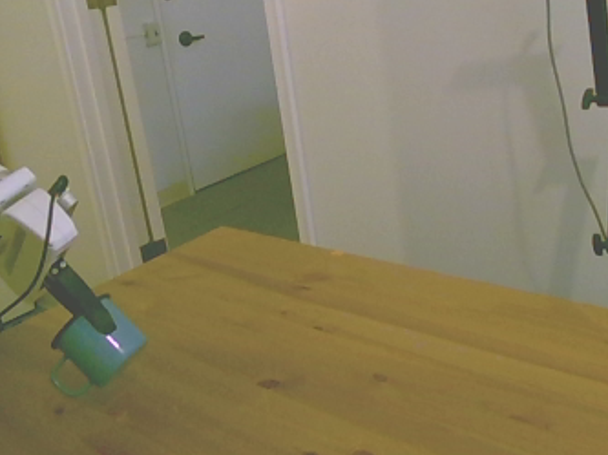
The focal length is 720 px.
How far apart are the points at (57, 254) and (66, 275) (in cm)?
2.6
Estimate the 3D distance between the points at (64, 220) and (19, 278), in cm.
15.1
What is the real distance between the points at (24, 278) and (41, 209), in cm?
13.6
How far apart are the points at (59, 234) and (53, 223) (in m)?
0.014
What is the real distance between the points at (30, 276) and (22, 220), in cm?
11.7
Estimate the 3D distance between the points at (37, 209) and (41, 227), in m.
0.022
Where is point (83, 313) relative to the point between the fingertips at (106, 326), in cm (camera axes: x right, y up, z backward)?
-2.5, 1.8, 1.0
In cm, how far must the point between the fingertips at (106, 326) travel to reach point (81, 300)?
4.5
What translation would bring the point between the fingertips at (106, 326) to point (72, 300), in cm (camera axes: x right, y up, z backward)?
-3.7, 3.3, 1.3
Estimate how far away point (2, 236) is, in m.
0.826
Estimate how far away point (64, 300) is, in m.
0.855
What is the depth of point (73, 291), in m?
0.839
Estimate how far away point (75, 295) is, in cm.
83.9
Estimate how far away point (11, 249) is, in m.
0.850
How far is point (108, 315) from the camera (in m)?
0.853
